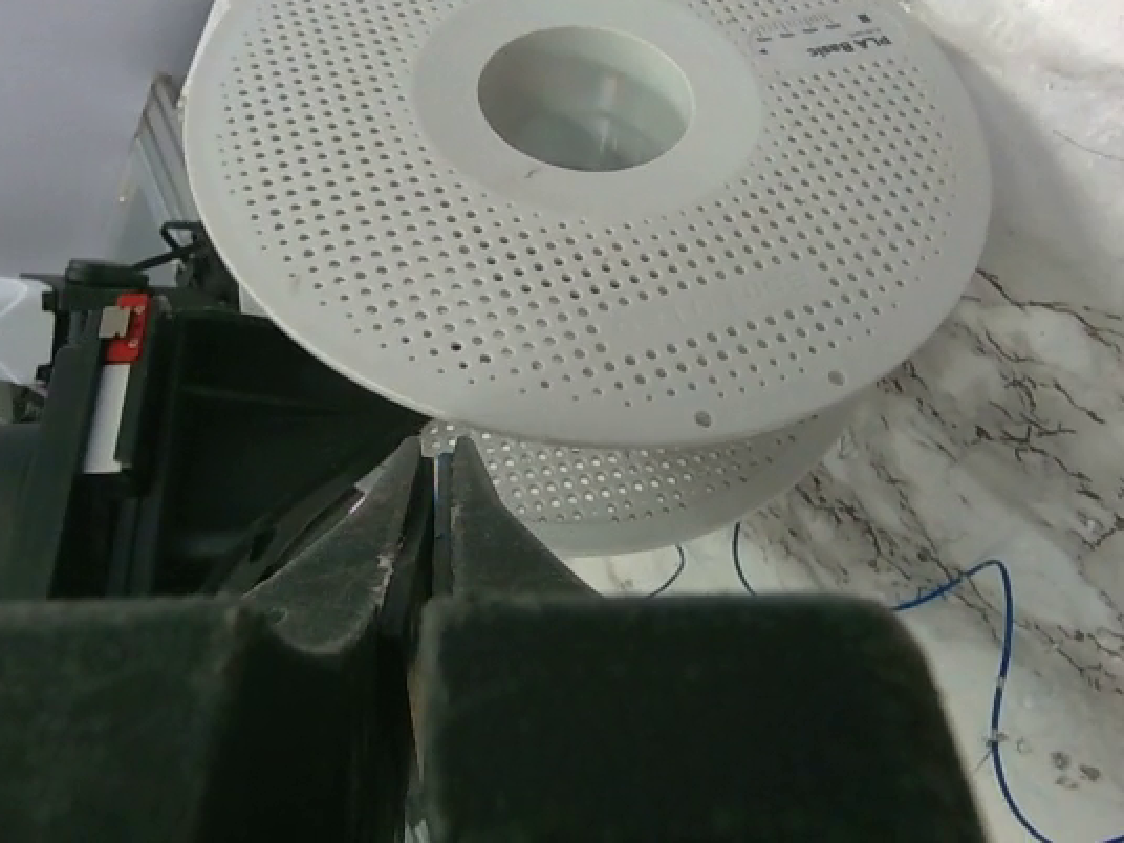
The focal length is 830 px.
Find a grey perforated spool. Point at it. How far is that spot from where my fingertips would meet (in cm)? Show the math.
Where the fingertips would meet: pixel (448, 453), depth ≈ 14.9 cm
Grey perforated spool: pixel (428, 208), depth ≈ 18.1 cm
Forward = object depth - fingertip depth = 18.1 - 14.9 = 3.2 cm
Right of the fingertips ≈ -0.5 cm
Down from the fingertips ≈ -5.0 cm
Total distance = √(forward² + right² + down²) = √(3.2² + (-0.5)² + (-5.0)²) = 6.0 cm
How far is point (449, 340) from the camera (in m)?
0.162
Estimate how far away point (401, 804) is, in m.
0.072
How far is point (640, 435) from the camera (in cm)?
15.4
